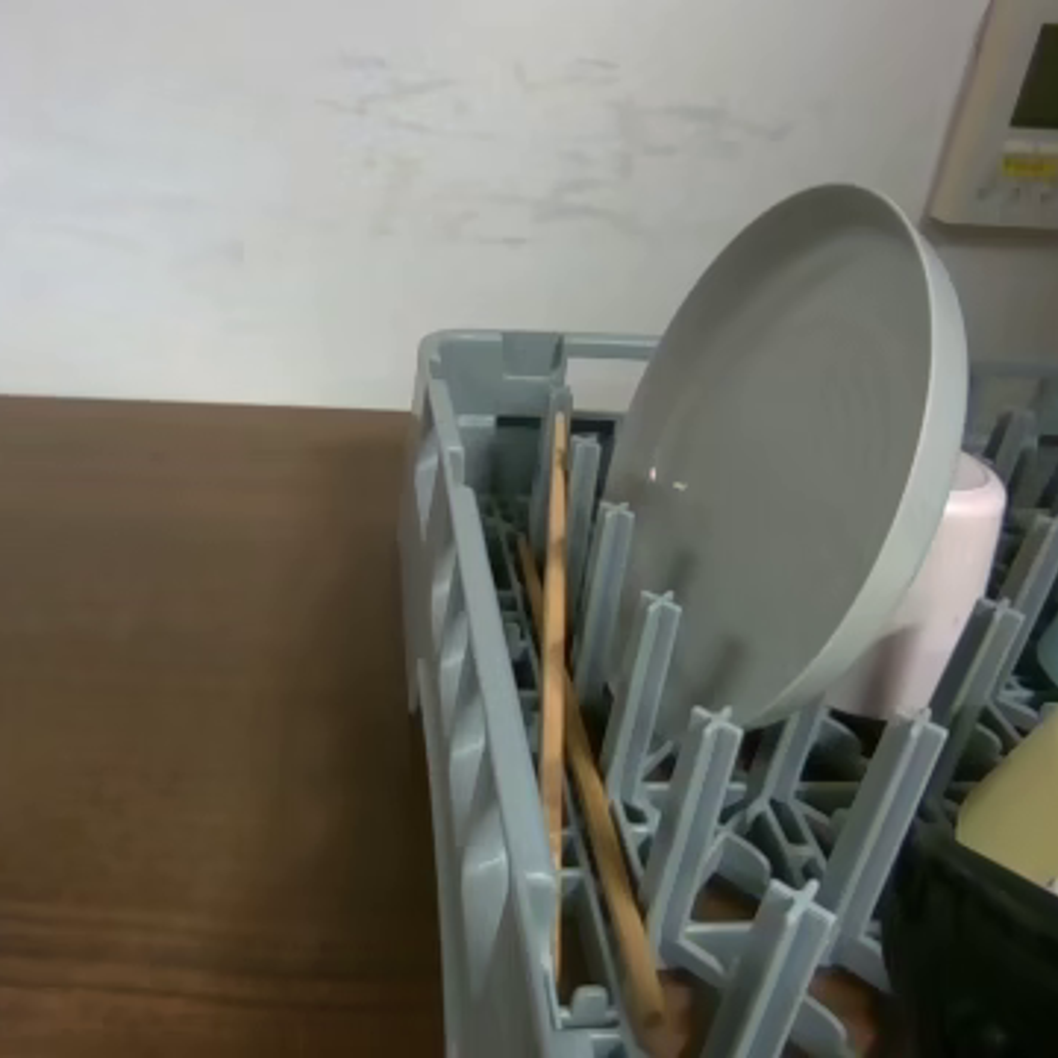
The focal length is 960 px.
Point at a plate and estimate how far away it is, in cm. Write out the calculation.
Position in the image: (789, 442)
Endpoints: (666, 730), (898, 209)
Size in the image = √((898 - 666)² + (730 - 209)²) = 570 px
Actual size ≈ 18.2 cm
Distance from the camera = focal length × actual size / size in the image = 960 × 18.2 / 570 = 30.7 cm
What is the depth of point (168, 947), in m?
0.276
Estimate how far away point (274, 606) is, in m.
0.428
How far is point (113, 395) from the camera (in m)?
0.616
